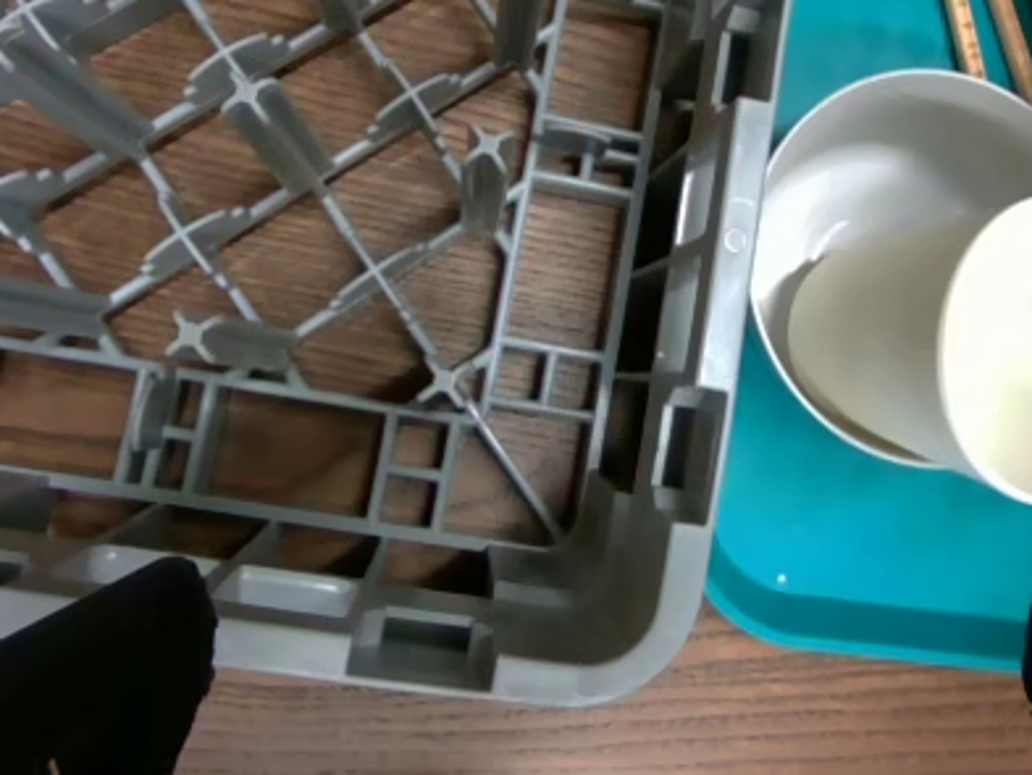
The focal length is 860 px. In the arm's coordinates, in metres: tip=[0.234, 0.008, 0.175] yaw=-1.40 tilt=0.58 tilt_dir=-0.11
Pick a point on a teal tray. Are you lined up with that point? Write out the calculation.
Teal tray: pixel (878, 563)
Spot straight below the gripper: (516, 466)
Error right in the picture ≈ 0.123 m
Error up in the picture ≈ -0.033 m
Picture right, in the arm's axes = (cos(yaw), sin(yaw)) = (cos(-1.40), sin(-1.40)) = (0.170, -0.985)
Picture up, in the arm's axes = (-sin(yaw), cos(yaw)) = (0.985, 0.170)
Move = error right · picture right + error up · picture up = 0.123 · (0.170, -0.985) + (-0.033) · (0.985, 0.170) = (-0.012, -0.127) m
Goal = tip + move = (0.234, 0.008) + (-0.012, -0.127) = (0.222, -0.119) m
Distance to move = √((-0.012)² + (-0.127)²) = 0.128 m
Lined up (within 0.02 m)? 0.128 ≥ 0.02, so no
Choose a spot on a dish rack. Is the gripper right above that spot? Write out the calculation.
Dish rack: pixel (143, 358)
Spot straight below the gripper: (516, 466)
Error right in the picture ≈ -0.112 m
Error up in the picture ≈ 0.032 m
Picture right, in the arm's axes = (cos(yaw), sin(yaw)) = (cos(-1.40), sin(-1.40)) = (0.170, -0.985)
Picture up, in the arm's axes = (-sin(yaw), cos(yaw)) = (0.985, 0.170)
Move = error right · picture right + error up · picture up = -0.112 · (0.170, -0.985) + 0.032 · (0.985, 0.170) = (0.012, 0.116) m
Goal = tip + move = (0.234, 0.008) + (0.012, 0.116) = (0.246, 0.124) m
Distance to move = √(0.012² + 0.116²) = 0.117 m
Lined up (within 0.02 m)? 0.117 ≥ 0.02, so no
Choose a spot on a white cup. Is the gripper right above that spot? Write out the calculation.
White cup: pixel (938, 366)
Spot straight below the gripper: (516, 466)
Error right in the picture ≈ 0.096 m
Error up in the picture ≈ 0.031 m
Picture right, in the arm's axes = (cos(yaw), sin(yaw)) = (cos(-1.40), sin(-1.40)) = (0.170, -0.985)
Picture up, in the arm's axes = (-sin(yaw), cos(yaw)) = (0.985, 0.170)
Move = error right · picture right + error up · picture up = 0.096 · (0.170, -0.985) + 0.031 · (0.985, 0.170) = (0.047, -0.089) m
Goal = tip + move = (0.234, 0.008) + (0.047, -0.089) = (0.281, -0.081) m
Distance to move = √(0.047² + (-0.089)²) = 0.101 m
Lined up (within 0.02 m)? 0.101 ≥ 0.02, so no
